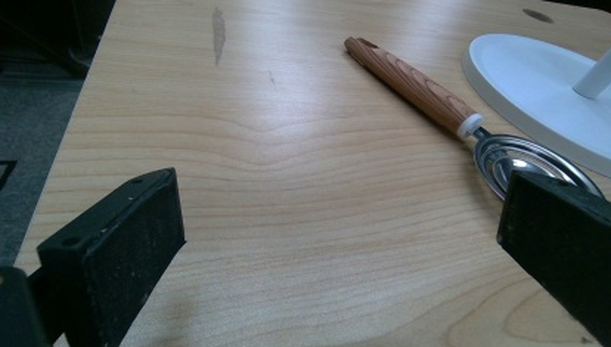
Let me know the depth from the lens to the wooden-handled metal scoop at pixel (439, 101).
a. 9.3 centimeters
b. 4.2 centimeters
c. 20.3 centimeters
c
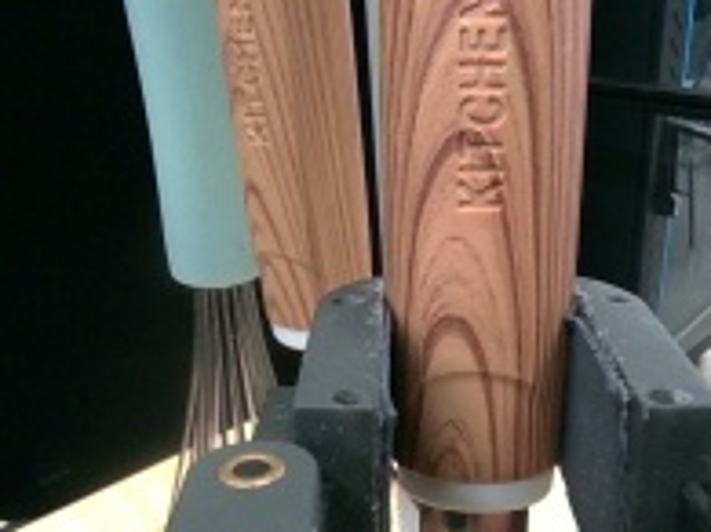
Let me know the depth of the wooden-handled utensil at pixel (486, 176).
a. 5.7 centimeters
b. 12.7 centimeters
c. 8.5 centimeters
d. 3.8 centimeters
c
